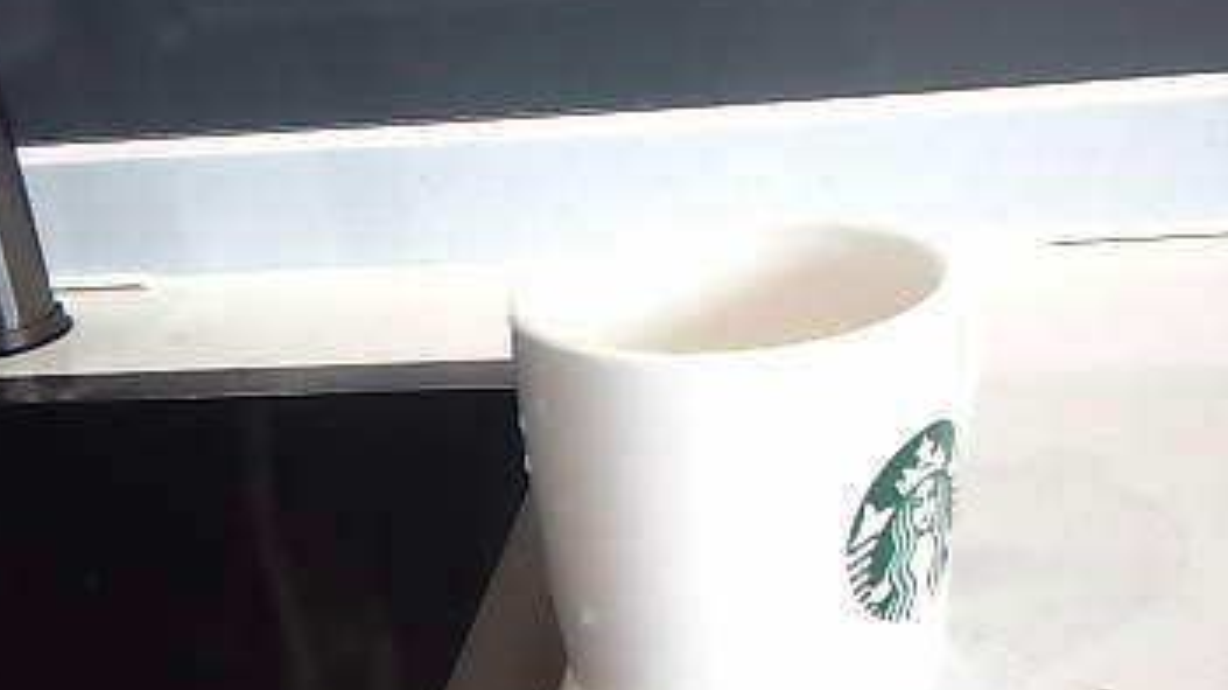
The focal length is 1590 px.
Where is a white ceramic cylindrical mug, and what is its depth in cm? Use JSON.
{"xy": [743, 404], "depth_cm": 26.8}
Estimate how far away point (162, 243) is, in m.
0.631
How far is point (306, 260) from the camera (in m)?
0.625
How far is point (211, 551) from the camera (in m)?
0.525
